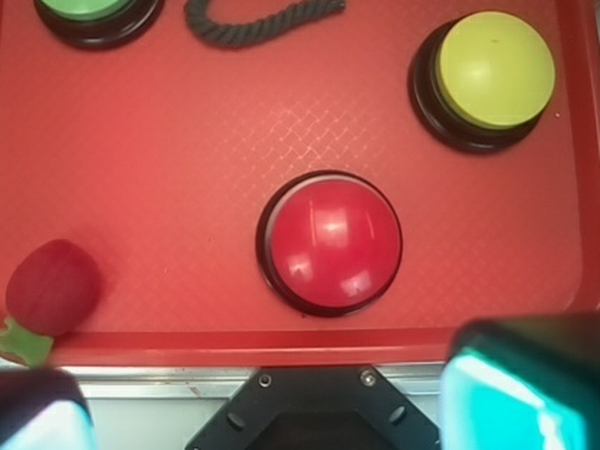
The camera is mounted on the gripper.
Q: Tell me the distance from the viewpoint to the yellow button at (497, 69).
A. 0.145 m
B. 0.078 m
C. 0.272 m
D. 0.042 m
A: C.
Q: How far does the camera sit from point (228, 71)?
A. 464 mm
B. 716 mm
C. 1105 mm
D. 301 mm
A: D.
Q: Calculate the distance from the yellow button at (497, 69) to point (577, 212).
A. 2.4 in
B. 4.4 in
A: B.
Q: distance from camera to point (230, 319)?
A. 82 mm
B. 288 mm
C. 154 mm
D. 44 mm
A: B.
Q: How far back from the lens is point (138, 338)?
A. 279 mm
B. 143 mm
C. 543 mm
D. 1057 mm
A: A.
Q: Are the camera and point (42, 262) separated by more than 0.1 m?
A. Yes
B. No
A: A.
